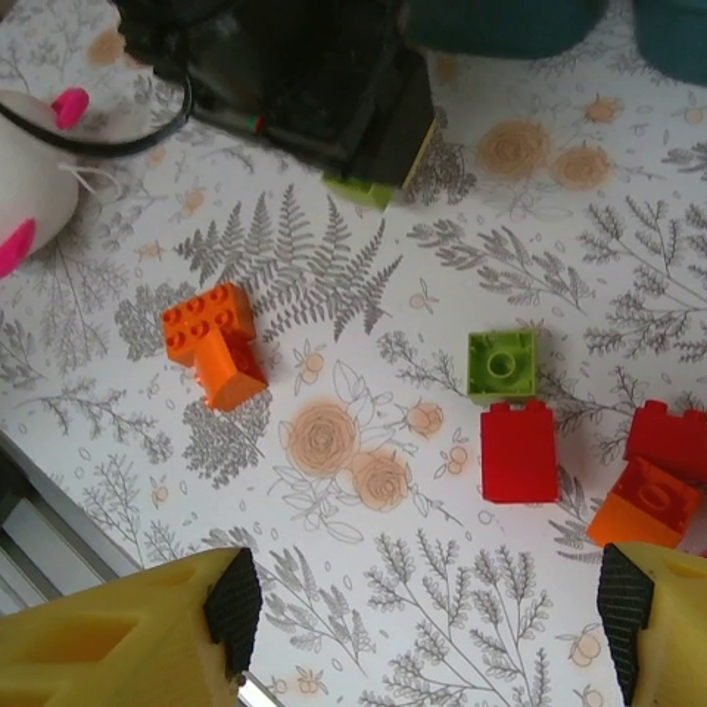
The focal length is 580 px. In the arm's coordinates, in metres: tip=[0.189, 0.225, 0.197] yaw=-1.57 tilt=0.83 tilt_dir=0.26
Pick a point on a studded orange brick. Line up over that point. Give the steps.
Studded orange brick: at (223, 308)
Where the gripper would land: (537, 566)
Error right in the picture ≈ -0.162 m
Error up in the picture ≈ 0.140 m
Picture right, in the arm's axes = (cos(yaw), sin(yaw)) = (cos(-1.57), sin(-1.57)) = (0.001, -1.000)
Picture up, in the arm's axes = (-sin(yaw), cos(yaw)) = (1.000, 0.001)
Move = error right × picture right + error up × picture up = -0.162 × (0.001, -1.000) + 0.140 × (1.000, 0.001) = (0.140, 0.162) m
New position = tip + move = (0.189, 0.225) + (0.140, 0.162) = (0.329, 0.387) m
Length of the move = √(0.140² + 0.162²) = 0.214 m
Lined up before moving (within 0.02 m)? 0.214 ≥ 0.02, so no
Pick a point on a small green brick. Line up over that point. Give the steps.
Small green brick: at (501, 357)
Where the gripper would land: (537, 566)
Error right in the picture ≈ -0.007 m
Error up in the picture ≈ 0.094 m
Picture right, in the arm's axes = (cos(yaw), sin(yaw)) = (cos(-1.57), sin(-1.57)) = (0.001, -1.000)
Picture up, in the arm's axes = (-sin(yaw), cos(yaw)) = (1.000, 0.001)
Move = error right × picture right + error up × picture up = -0.007 × (0.001, -1.000) + 0.094 × (1.000, 0.001) = (0.094, 0.007) m
New position = tip + move = (0.189, 0.225) + (0.094, 0.007) = (0.283, 0.232) m
Length of the move = √(0.094² + 0.007²) = 0.094 m
Lined up before moving (within 0.02 m)? 0.094 ≥ 0.02, so no
